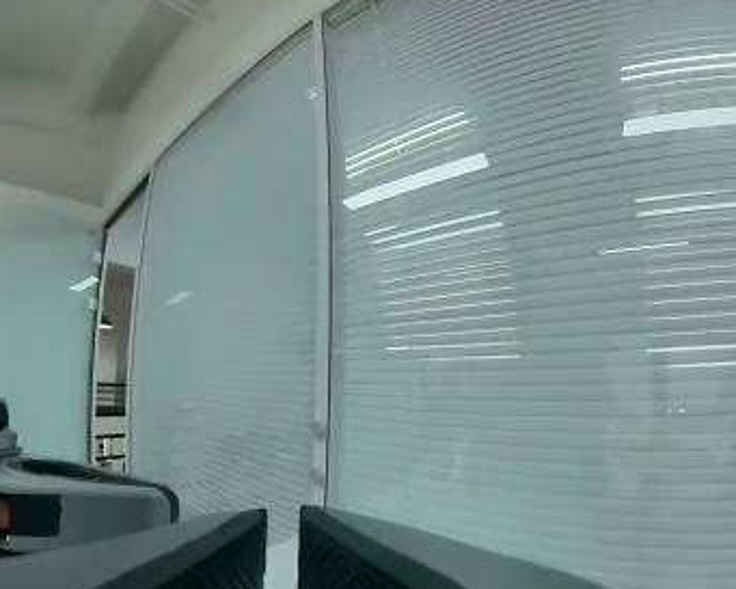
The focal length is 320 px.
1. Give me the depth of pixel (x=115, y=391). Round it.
200 cm
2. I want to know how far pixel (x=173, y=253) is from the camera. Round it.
128 cm
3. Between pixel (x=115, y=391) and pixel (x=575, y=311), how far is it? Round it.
284 cm
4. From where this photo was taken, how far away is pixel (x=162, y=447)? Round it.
104 cm
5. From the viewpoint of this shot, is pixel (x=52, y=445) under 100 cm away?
no
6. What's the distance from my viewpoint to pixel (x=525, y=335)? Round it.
52 cm
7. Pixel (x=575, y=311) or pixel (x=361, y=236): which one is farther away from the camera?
pixel (x=361, y=236)
